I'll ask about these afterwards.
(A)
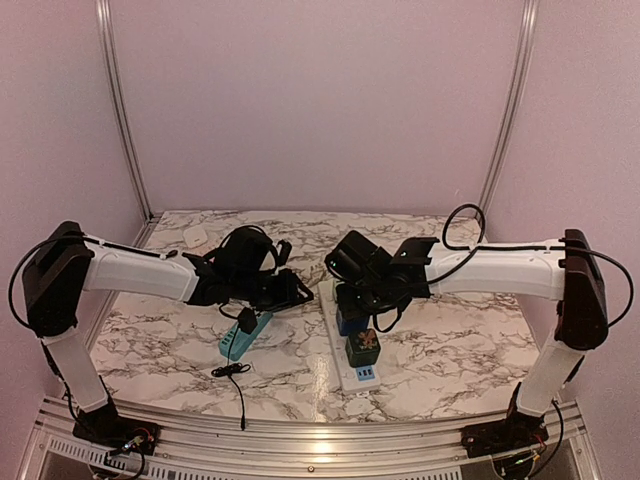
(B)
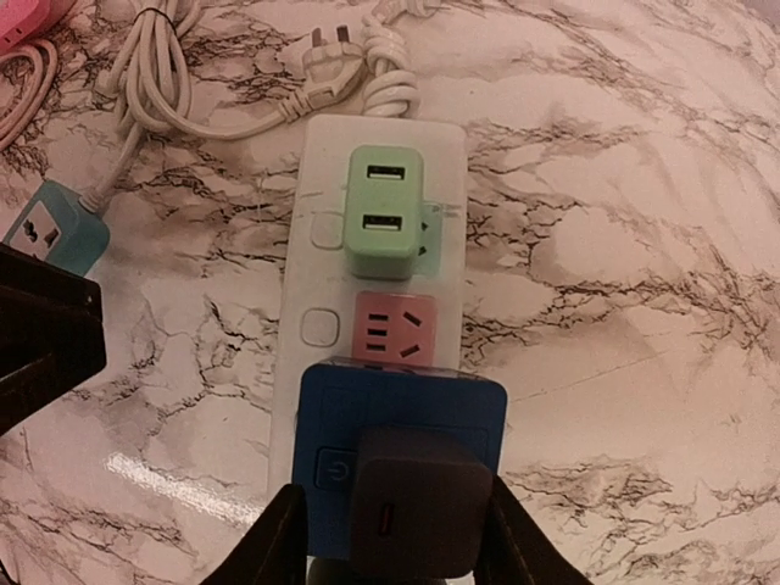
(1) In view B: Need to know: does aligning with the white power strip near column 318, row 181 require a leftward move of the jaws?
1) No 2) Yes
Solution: 2
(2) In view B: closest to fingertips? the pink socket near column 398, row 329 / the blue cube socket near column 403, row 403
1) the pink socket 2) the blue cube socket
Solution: 2
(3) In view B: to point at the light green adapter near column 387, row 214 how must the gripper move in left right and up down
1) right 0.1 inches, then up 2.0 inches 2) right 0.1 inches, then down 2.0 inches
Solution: 1
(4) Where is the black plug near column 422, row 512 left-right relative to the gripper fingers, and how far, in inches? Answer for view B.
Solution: right 0.3 inches
